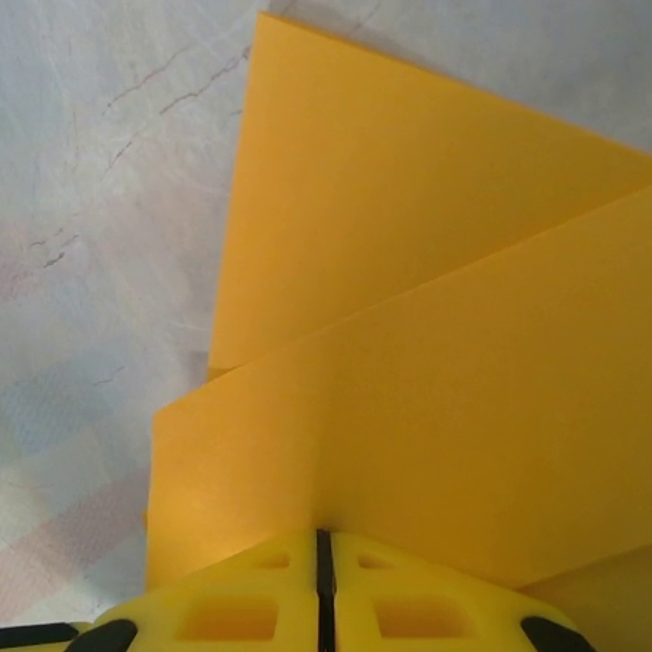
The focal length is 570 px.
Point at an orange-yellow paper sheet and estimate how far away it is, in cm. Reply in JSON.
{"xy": [387, 172], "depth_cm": 6.1}
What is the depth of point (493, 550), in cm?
6.9
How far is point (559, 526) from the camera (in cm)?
6.4
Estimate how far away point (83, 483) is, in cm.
14.9
